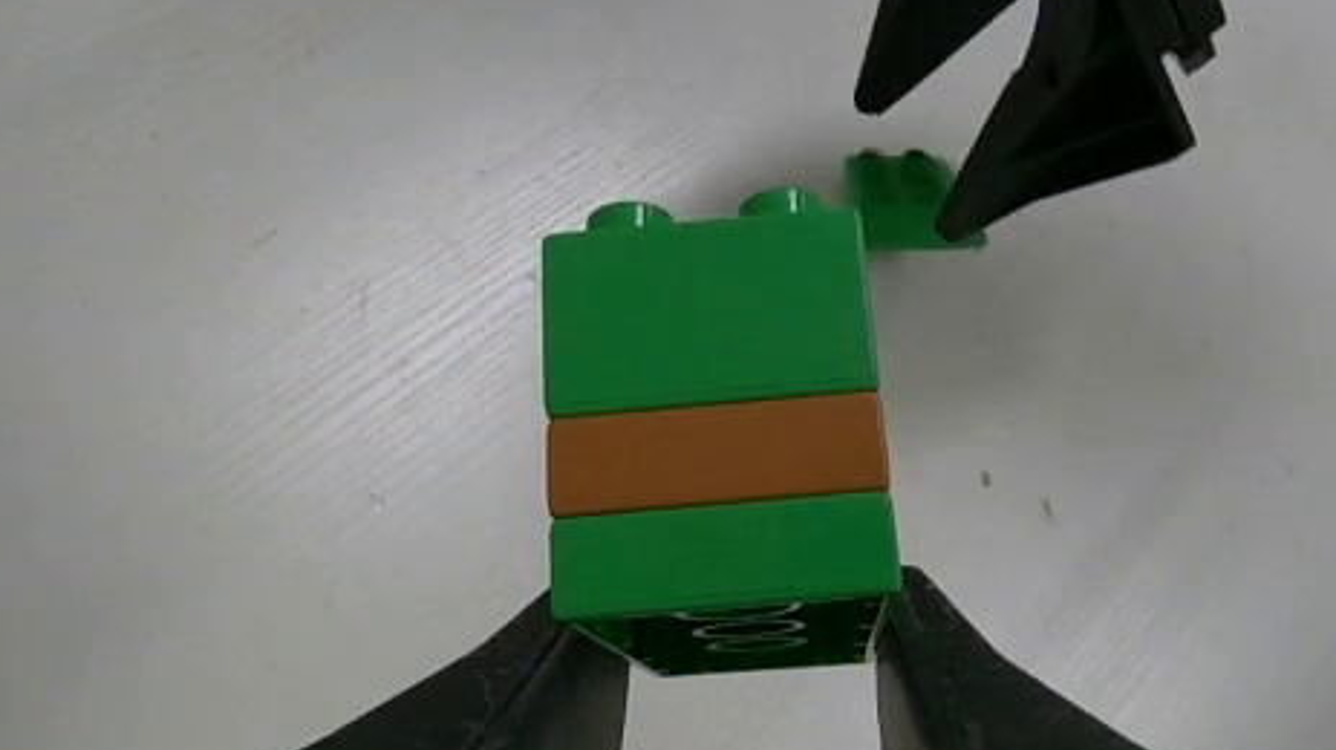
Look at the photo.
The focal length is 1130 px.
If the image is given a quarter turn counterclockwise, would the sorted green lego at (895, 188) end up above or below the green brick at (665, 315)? above
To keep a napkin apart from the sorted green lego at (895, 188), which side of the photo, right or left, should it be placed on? left
